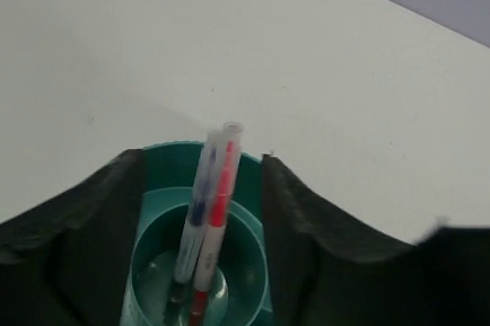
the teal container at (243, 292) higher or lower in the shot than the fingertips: Lower.
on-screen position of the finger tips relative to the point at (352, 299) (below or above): Above.
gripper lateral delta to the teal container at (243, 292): Right 1.9 cm.
